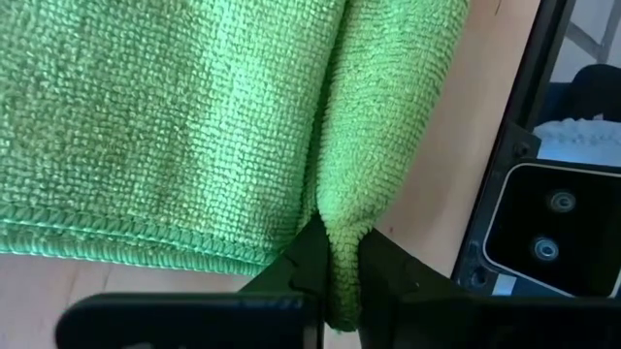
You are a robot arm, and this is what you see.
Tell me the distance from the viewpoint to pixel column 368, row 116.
The distance from the camera to pixel column 368, row 116 is 9.3 cm.

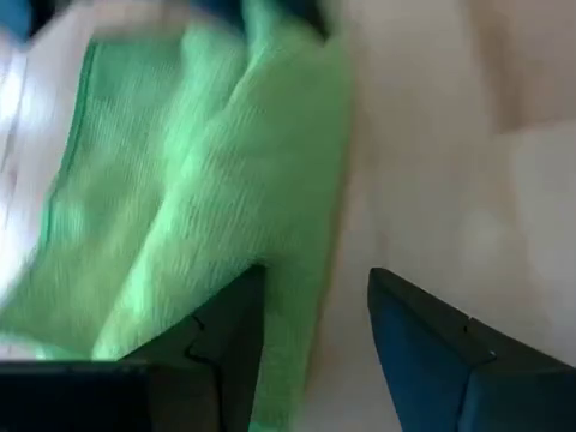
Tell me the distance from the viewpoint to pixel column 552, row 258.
The distance from the camera to pixel column 552, row 258 is 11.3 cm.

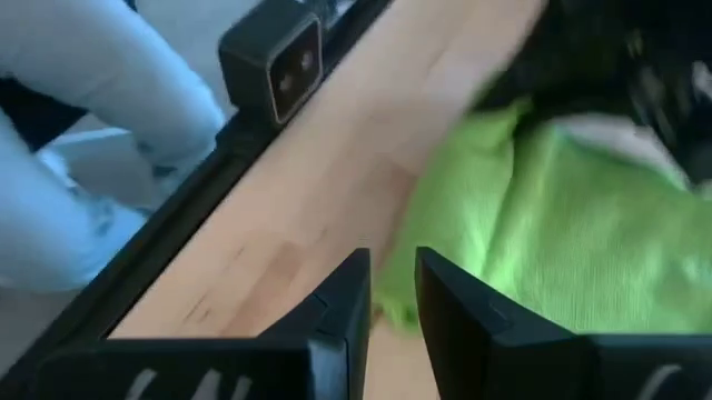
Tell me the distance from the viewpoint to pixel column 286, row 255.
The distance from the camera to pixel column 286, row 255 is 16.5 cm.

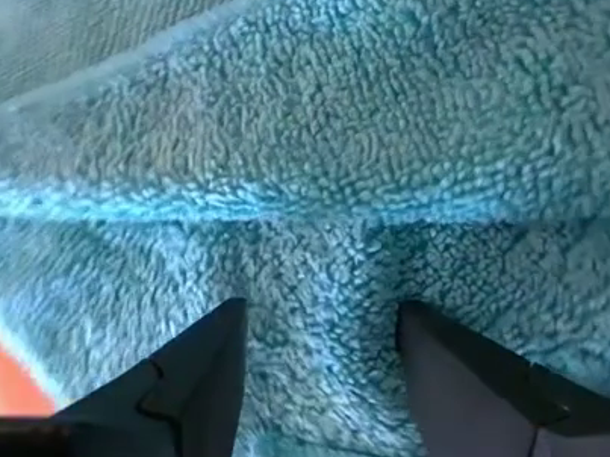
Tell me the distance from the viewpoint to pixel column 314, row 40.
The distance from the camera to pixel column 314, row 40 is 10.4 cm.

